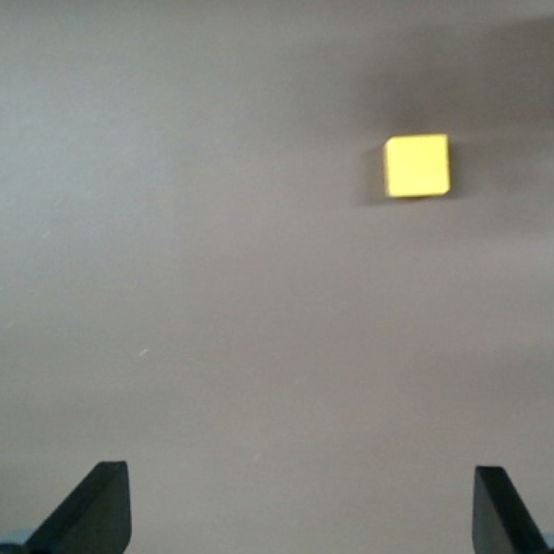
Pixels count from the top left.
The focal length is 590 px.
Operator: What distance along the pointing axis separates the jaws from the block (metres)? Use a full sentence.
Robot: In the gripper's forward direction, the gap from the tips to the block measures 0.350 metres.
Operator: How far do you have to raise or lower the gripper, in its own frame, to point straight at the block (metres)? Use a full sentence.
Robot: The gripper's vertical error to the block, expressed in its own frame, is 0.105 metres up.
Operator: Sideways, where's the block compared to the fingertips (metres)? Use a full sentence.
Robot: The left/right displacement of the block relative to the tool tip is 0.073 metres right.
